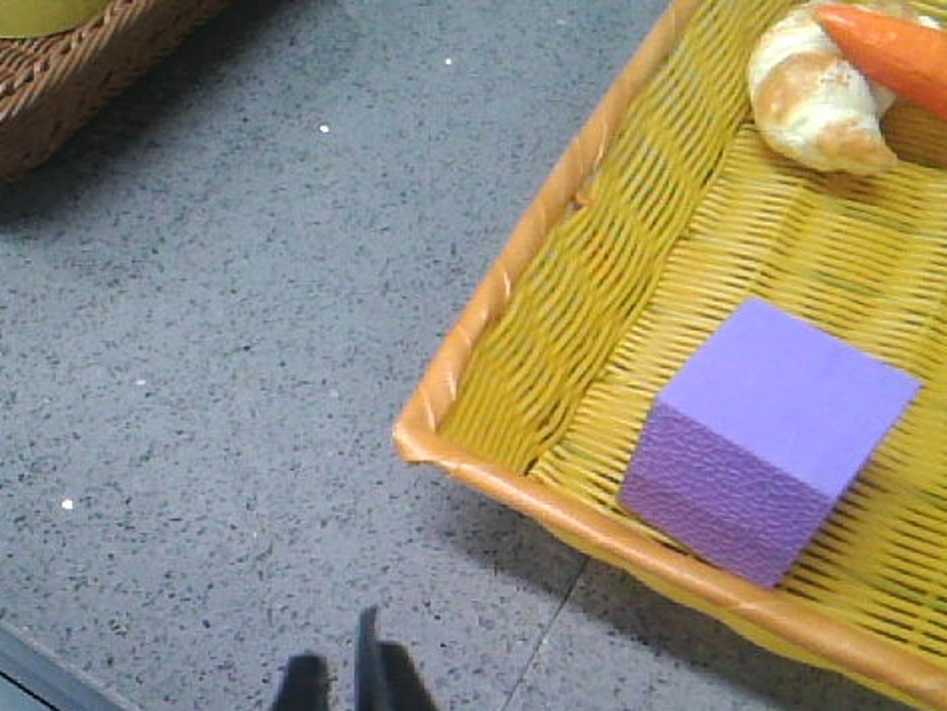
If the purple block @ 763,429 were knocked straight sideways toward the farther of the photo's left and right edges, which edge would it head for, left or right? left
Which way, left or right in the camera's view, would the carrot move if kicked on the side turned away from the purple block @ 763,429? left
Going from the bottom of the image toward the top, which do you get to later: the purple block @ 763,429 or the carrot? the carrot
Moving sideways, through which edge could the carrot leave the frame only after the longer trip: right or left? left
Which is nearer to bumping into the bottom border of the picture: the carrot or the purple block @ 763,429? the purple block
